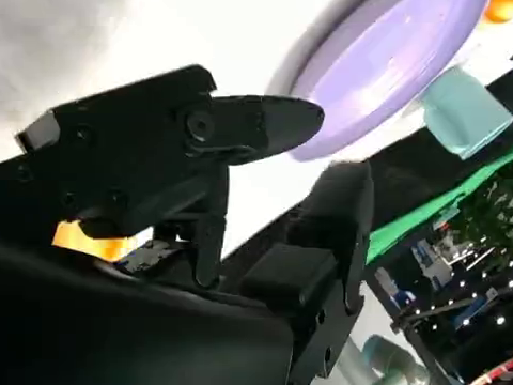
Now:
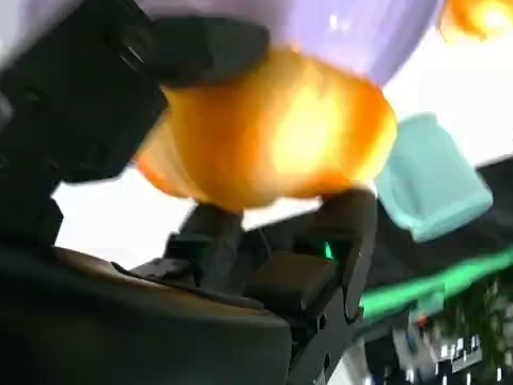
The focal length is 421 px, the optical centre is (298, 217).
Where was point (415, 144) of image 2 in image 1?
[451, 93]
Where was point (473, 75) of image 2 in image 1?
[486, 32]
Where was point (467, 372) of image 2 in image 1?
[481, 266]
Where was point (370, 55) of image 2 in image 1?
[432, 51]
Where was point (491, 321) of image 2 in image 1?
[497, 214]
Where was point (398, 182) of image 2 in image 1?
[447, 125]
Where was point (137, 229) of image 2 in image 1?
[267, 203]
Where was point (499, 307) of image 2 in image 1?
[502, 200]
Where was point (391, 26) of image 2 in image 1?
[448, 33]
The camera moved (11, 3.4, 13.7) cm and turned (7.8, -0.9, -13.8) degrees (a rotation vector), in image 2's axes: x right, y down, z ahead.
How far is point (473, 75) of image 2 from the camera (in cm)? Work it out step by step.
Match in image 1: (486, 32)
Lens distortion: small
Without the rotation = (486, 32) rotated by (-7.8, 0.9, 13.8) degrees = (517, 143)
Parallax in y = 143 − 75 = 68 px
Pixels from centre = 143 − 217 = -74 px
Depth = (focal length × move down − pixels from centre × move ahead) ÷ parallax = (421 × 3.4 − (-74) × 13.7) ÷ 68 = (1431.4 − (-1013.8)) ÷ 68 = 2445.2 ÷ 68 = 36.0 cm
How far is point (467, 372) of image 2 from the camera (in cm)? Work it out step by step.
Match in image 1: (481, 266)
Lens distortion: small
Without the rotation = (481, 266) rotated by (-7.8, 0.9, 13.8) degrees = (470, 371)
Parallax in x = 470 − 467 = 3 px, too small to triangulate
Depth by eye ≈ 438.2 cm
